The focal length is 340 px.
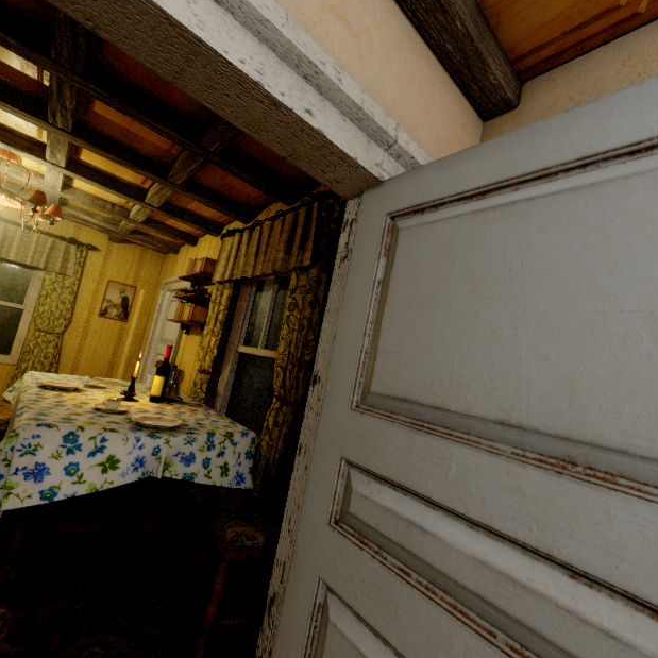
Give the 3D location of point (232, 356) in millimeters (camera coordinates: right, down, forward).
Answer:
(-929, 265, 3273)

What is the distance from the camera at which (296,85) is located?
1.00 meters

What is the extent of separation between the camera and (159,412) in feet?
7.95

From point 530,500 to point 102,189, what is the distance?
4438 millimetres

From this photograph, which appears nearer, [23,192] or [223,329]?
[223,329]

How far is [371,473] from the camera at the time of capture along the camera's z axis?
1.02m

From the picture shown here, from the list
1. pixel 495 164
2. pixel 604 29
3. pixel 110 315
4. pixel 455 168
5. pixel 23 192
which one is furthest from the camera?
pixel 110 315

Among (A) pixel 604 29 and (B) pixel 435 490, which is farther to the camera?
(A) pixel 604 29

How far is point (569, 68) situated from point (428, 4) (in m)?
0.72

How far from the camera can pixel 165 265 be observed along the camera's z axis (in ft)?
20.0

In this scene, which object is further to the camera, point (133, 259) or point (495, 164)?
point (133, 259)

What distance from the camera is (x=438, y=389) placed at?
2.96ft

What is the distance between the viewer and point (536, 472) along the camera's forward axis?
70 centimetres

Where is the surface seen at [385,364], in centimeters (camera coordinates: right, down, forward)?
(18, 11, 106)

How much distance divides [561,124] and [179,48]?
971 millimetres

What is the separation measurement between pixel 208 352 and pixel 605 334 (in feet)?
10.3

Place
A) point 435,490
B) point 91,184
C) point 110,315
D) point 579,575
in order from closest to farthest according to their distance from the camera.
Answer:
point 579,575 → point 435,490 → point 91,184 → point 110,315

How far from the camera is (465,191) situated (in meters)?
0.99

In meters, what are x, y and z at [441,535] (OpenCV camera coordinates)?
(0.27, 0.49, 0.82)

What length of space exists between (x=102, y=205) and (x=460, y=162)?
15.1ft

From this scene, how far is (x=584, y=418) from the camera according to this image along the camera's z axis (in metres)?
0.66

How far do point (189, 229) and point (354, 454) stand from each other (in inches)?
177

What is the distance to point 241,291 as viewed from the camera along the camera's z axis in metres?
3.39
